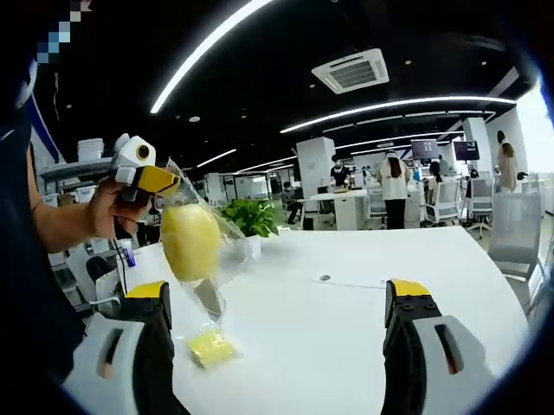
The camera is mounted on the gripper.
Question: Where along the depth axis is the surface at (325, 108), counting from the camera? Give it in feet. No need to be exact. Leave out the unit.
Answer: 11

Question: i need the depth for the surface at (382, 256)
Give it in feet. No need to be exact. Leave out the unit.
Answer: 2

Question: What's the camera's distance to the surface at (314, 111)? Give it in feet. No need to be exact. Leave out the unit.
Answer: 12

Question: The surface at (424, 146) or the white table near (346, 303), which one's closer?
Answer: white table near (346, 303)

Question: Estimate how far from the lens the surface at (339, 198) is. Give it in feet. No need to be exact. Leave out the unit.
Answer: 10

